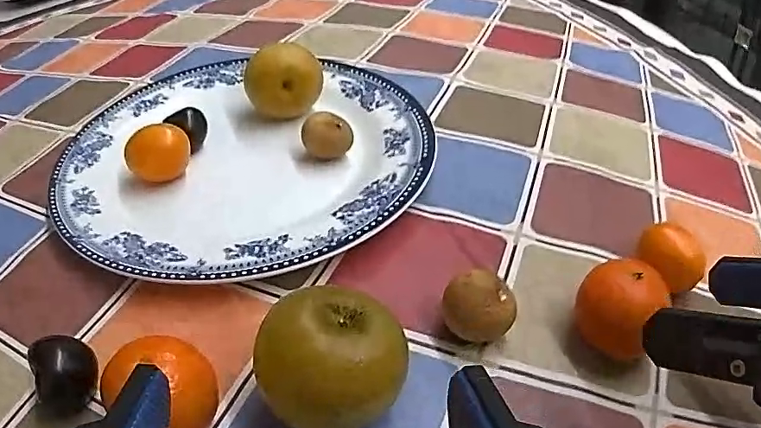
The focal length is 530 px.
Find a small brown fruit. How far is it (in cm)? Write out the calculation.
Pixel: (479, 304)
Edge pixels: (452, 332), (503, 281)
Apparent size = √((503 − 452)² + (332 − 281)²) = 72 px
Real size ≈ 2.7 cm
Depth = focal length × real size / apparent size = 530 × 2.7 / 72 = 19.9 cm
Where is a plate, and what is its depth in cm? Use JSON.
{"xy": [254, 207], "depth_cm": 26.3}
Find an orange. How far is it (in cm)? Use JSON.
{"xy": [158, 152], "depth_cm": 26.8}
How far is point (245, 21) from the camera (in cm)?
48.4
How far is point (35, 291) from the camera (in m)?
0.233
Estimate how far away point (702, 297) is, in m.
0.199
